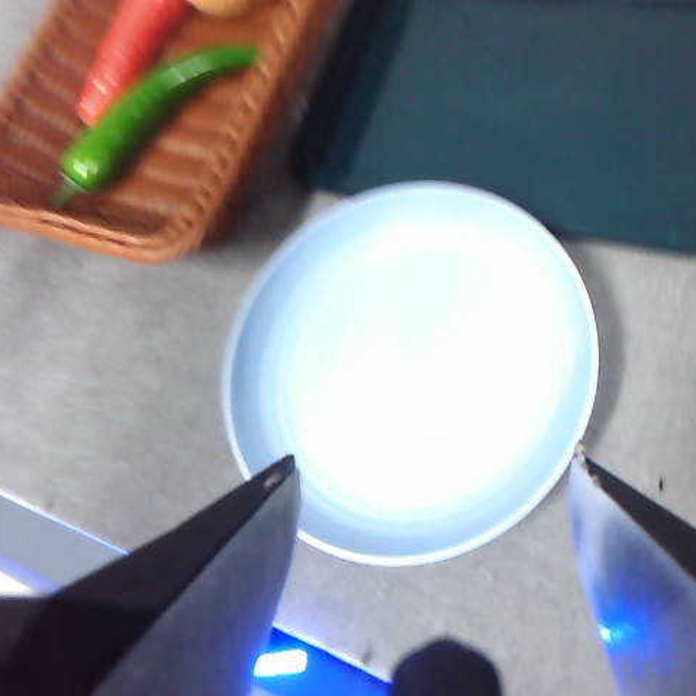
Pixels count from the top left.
Input: What side-to-side motion aligns the claw with the pepper at pixel (99, 155) (cm)? Reply in plain English.
Output: The side-to-side move that centers the gripper on the pepper at pixel (99, 155) is 21 cm left.
Input: tool tip to the carrot, in tool frame
(in cm) Reply in plain English.
Output: For the tool tip to get to the carrot, move it 19 cm left, 11 cm up and 37 cm forward.
Input: how much further forward from the fingertips to the blue plate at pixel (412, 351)
(in cm) Reply in plain English.
Output: Along where the gripper points, the separation between its tips and the blue plate is 22 cm.
Input: Looking at the image, is the brown wicker basket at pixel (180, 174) situated on the gripper's left or right? Reply in plain English.
Output: Compared with the jaws, the brown wicker basket is off to the left.
Input: The blue plate - right of the hand or not?
Output: no
Input: The pepper at pixel (99, 155): still ahead of the fingertips after they advance 70 cm in the direction they face?
Output: no
